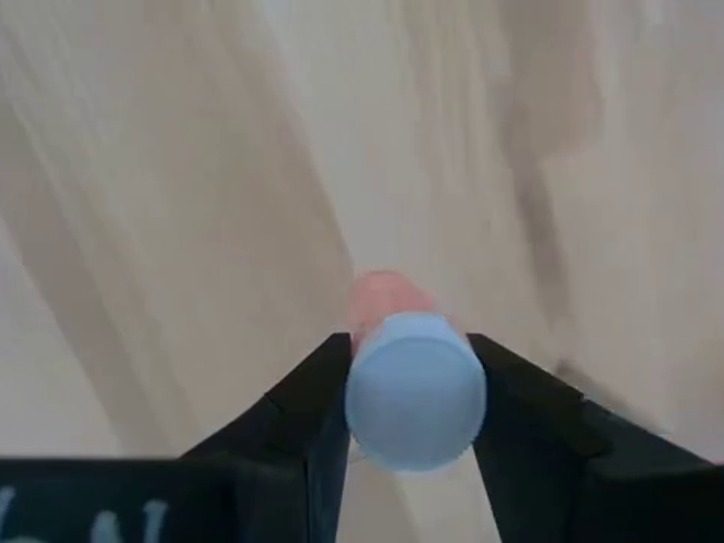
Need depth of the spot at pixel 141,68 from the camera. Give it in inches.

8.0 inches

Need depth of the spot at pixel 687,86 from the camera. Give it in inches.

11.2 inches

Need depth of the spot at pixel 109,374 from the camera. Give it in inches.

10.8 inches

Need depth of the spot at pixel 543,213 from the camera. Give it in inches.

11.4 inches

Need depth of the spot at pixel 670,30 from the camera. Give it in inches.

10.9 inches

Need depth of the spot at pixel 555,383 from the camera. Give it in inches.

3.0 inches

